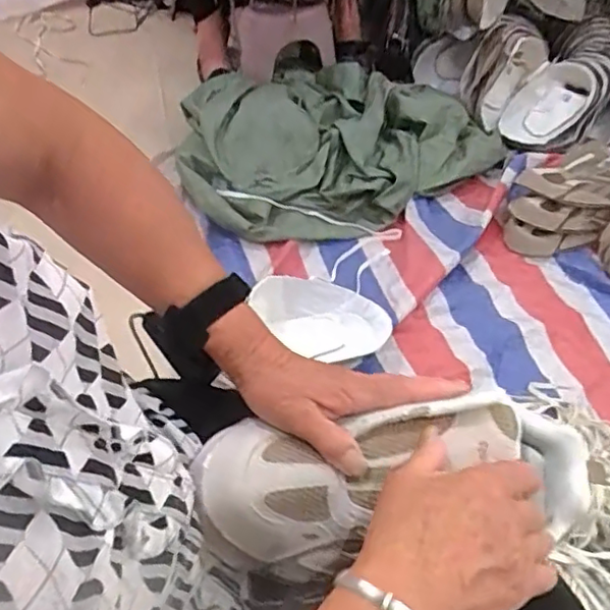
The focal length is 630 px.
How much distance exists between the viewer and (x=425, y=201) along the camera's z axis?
1.26m

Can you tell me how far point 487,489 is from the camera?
1.103ft

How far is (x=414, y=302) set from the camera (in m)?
1.04

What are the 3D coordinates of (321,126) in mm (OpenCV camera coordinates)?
(33, -355, 1256)

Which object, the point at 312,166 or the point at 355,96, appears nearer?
the point at 312,166

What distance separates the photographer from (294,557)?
0.43m

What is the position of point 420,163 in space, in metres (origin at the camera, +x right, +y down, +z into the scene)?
(0.227, -0.279, 1.236)

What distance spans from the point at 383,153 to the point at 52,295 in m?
1.08

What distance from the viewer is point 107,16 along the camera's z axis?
1.84 metres

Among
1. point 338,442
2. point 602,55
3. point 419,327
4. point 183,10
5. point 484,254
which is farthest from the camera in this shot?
point 183,10

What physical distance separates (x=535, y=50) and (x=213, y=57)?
730 mm

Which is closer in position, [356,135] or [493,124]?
[356,135]

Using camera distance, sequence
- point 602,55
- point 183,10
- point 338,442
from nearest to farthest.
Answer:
point 338,442 → point 602,55 → point 183,10

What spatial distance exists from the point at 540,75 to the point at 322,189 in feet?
2.00

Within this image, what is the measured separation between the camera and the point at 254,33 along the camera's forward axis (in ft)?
4.83

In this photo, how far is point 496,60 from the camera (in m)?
1.39

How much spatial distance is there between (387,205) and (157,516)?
37.28 inches

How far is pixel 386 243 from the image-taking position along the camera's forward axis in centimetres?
117.3

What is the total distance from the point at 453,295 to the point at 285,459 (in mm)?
720

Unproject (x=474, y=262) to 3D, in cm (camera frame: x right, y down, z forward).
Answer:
(30.6, -7.7, 113.1)

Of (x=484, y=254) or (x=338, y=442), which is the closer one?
(x=338, y=442)

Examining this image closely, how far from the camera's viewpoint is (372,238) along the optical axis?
1.18 meters
